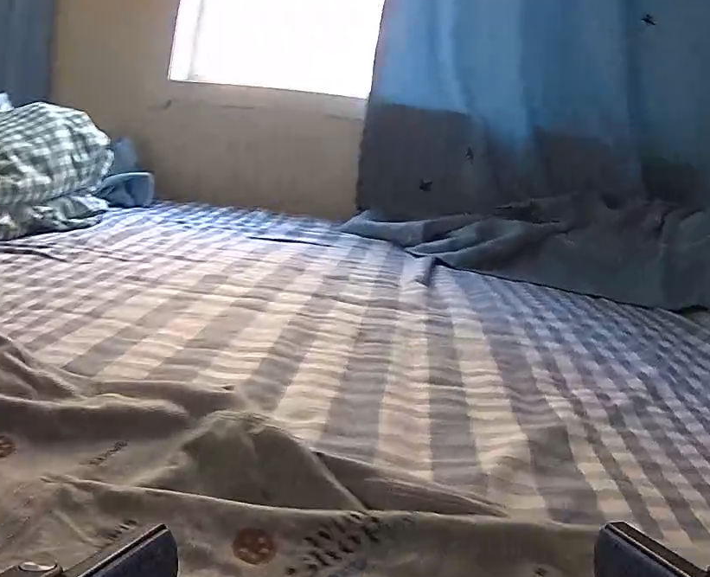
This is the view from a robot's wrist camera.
> distance camera the pants at pixel (x=50, y=469)
I need it in metres. Reply in plain English.
The camera sees the pants at pixel (x=50, y=469) at a depth of 0.259 meters.
> Looking at this photo, what's the depth of pixel (x=363, y=128), in metres? Reply in plain English.
The camera's distance to pixel (x=363, y=128) comes out to 1.343 meters.
> In this photo, does pixel (x=392, y=140) lie less than 0.99 meters from the point the shot was taken from? Reply YES or NO.
NO
> Based on this photo, what's the distance between the pants at pixel (x=50, y=469) and pixel (x=392, y=140), in metres? Reply in plain English.
The pants at pixel (x=50, y=469) and pixel (x=392, y=140) are 1.216 meters apart.
> Estimate how far from the lens pixel (x=376, y=78) is. I need it in metres. Reply in plain English.
Pixel (x=376, y=78) is at a depth of 1.344 meters.
> What's the z-distance of pixel (x=328, y=240) from the camera, in metres? Reply in plain English.
The camera is separated from pixel (x=328, y=240) by 1.146 meters.
